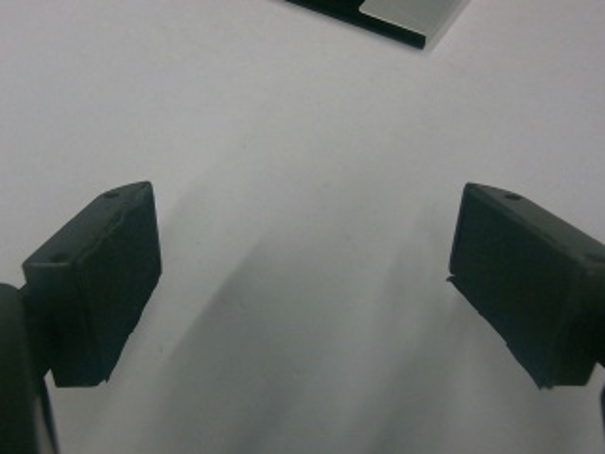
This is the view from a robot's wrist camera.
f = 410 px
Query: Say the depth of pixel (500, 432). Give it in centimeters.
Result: 9.9 cm
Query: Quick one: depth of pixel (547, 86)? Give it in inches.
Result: 5.7 in
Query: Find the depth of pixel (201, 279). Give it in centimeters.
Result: 12.1 cm
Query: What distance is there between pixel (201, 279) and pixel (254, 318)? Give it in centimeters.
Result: 2.1 cm
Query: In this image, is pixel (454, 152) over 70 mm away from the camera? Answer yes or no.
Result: Yes
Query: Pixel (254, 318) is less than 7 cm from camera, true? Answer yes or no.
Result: No
